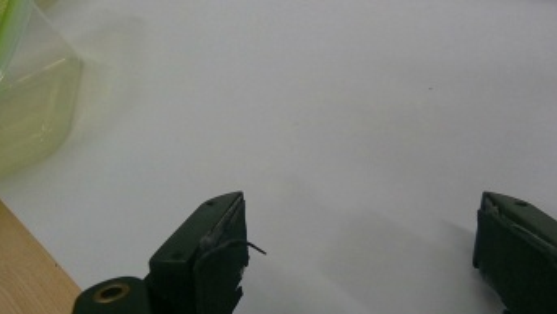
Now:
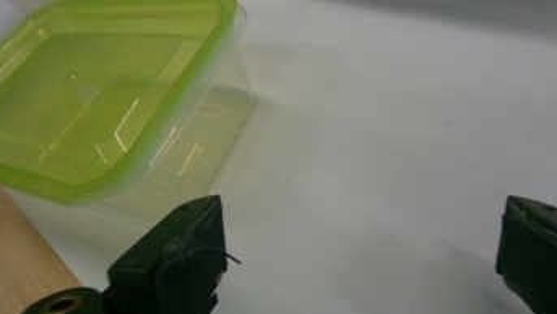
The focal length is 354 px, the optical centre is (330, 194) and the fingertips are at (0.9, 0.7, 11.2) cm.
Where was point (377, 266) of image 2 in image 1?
[364, 245]
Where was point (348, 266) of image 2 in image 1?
[334, 246]
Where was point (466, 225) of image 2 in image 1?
[452, 200]
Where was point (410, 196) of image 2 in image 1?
[395, 172]
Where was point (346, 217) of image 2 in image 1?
[331, 195]
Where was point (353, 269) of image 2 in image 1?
[339, 249]
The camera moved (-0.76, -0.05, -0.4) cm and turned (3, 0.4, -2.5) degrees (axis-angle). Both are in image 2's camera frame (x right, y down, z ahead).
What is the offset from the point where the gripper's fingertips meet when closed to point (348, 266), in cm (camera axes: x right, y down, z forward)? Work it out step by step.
Same point in image 1: (334, 246)
Lens distortion: small
With the camera's turn undone = (334, 246) rotated by (-3, -0.4, 2.5) degrees = (329, 265)
Shift in x = 329 - 348 = -19 px
Pixels from centre = 329 - 330 = -1 px
Depth = (focal length * move right - pixels from centre * move ahead) / shift = (354 * (-0.76) - (-1) * (-0.4)) / (-19) = (-269.04 - 0.4) / (-19) = -269.44 / (-19) = 14.2 cm
Right of the camera = (x - centre x) * depth / focal length = (348 - 330) * 14.2 / 354 = 0.7 cm
Down from the camera = (y - centre y) * depth / focal length = (266 - 194) * 14.2 / 354 = 2.9 cm
From the fingertips = (right, down, depth) - fingertips = (0.7, 2.9, 14.2) - (0.9, 0.7, 11.2) = (-0.2, 2.2, 3.0) cm
Would the fingertips close on that exact spot? no
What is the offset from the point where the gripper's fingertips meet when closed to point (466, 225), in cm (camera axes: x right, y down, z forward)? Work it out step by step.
Same point in image 1: (452, 200)
Lens distortion: small
With the camera's turn undone = (452, 200) rotated by (-3, -0.4, 2.5) degrees = (449, 224)
Shift in x = 449 - 466 = -17 px
Pixels from centre = 449 - 330 = 119 px
Depth = (focal length * move right - pixels from centre * move ahead) / shift = (354 * (-0.76) - 119 * (-0.4)) / (-17) = (-269.04 - (-47.6)) / (-17) = -221.44 / (-17) = 13.0 cm
Right of the camera = (x - centre x) * depth / focal length = (466 - 330) * 13.0 / 354 = 5.0 cm
Down from the camera = (y - centre y) * depth / focal length = (225 - 194) * 13.0 / 354 = 1.1 cm
From the fingertips = (right, down, depth) - fingertips = (5.0, 1.1, 13.0) - (0.9, 0.7, 11.2) = (4.1, 0.4, 1.8) cm
Would the fingertips close on that exact spot? no
